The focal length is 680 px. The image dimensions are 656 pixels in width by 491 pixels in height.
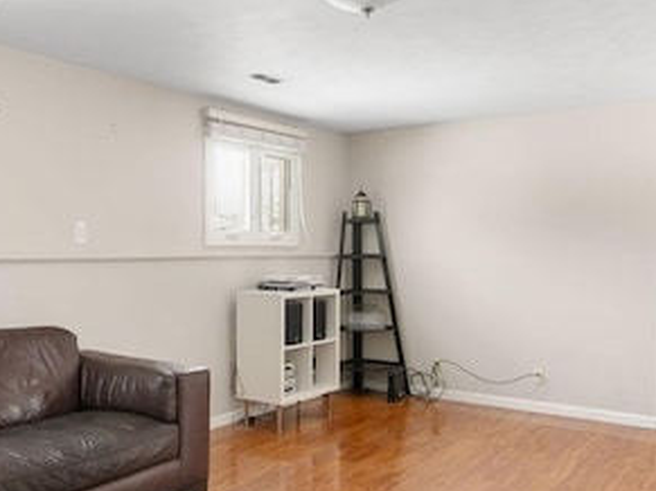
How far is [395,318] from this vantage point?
5846 millimetres

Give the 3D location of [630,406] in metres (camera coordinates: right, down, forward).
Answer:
(2.00, 1.11, 5.09)

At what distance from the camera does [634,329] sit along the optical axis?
507 cm

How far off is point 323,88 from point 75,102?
5.13 feet

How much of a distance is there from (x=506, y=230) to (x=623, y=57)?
1.80m

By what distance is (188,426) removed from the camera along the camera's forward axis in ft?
9.83

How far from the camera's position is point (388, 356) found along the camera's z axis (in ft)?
19.5

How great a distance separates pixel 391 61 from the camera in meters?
3.83

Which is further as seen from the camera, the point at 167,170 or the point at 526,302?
the point at 526,302

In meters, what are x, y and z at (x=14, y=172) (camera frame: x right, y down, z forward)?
(-1.60, -0.38, 3.28)

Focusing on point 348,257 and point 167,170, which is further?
point 348,257

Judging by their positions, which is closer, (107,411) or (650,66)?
(107,411)

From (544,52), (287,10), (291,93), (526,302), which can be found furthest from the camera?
(526,302)

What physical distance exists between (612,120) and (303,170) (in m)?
2.16

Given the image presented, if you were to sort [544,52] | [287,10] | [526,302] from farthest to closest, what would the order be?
[526,302]
[544,52]
[287,10]

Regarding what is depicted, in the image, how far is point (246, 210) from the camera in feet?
16.4

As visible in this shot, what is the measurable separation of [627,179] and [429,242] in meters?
1.46

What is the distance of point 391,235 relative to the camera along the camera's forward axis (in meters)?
5.98

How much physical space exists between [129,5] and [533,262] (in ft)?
12.0

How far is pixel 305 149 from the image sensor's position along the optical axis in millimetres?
5518

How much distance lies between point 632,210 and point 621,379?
1158mm

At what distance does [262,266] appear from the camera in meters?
5.07

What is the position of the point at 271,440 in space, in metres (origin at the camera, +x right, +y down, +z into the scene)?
(-0.38, 1.23, 4.29)
